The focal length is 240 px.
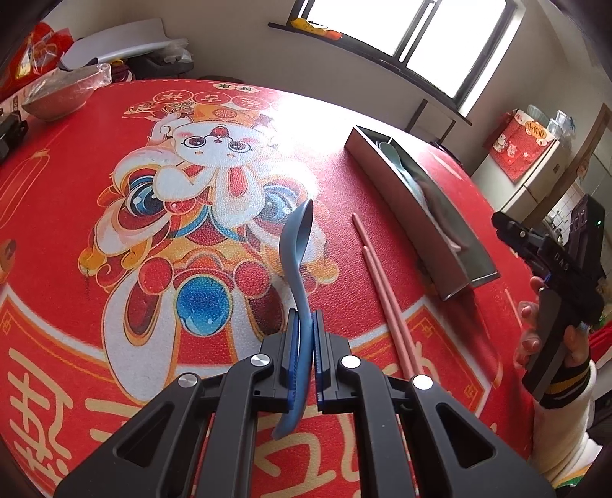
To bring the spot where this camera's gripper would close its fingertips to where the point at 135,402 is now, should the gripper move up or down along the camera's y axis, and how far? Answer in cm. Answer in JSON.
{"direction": "down", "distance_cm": 4.2}

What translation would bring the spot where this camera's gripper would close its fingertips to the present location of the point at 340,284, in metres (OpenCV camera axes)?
(0.027, -0.013, 0.044)

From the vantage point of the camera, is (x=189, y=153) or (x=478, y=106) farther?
(x=478, y=106)

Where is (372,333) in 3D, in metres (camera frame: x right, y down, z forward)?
(0.049, 0.056, 0.157)

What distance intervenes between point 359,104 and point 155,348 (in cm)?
145.1

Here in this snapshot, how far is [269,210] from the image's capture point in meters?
0.197

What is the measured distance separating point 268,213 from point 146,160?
14.3cm

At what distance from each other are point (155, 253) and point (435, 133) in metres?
1.828

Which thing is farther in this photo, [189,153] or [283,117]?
[283,117]

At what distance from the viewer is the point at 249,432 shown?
50 millimetres

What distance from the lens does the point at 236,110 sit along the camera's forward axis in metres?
0.310

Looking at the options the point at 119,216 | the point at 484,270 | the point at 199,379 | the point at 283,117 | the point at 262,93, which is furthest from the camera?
the point at 262,93

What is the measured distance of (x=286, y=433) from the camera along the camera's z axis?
0.283ft

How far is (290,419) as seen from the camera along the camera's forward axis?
87mm

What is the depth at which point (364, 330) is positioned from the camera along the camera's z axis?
157mm

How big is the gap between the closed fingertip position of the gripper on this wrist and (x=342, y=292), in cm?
5.0

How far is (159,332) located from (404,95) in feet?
5.219

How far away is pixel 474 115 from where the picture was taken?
1214 millimetres

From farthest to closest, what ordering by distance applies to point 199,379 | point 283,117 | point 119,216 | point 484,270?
point 283,117 > point 484,270 > point 119,216 > point 199,379

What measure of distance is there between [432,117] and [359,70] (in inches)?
25.08

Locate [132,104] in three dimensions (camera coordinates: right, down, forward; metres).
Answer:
(-0.281, -0.247, 0.249)

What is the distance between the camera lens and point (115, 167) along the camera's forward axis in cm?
16.5

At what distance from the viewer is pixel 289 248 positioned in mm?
130

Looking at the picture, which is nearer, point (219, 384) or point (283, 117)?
point (219, 384)

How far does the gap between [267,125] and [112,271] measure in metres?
0.283

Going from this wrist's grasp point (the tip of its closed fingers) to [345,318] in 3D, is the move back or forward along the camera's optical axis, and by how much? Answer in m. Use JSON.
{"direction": "forward", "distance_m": 0.027}

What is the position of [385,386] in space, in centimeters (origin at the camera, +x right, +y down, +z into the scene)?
(2.7, 4.4, 6.7)
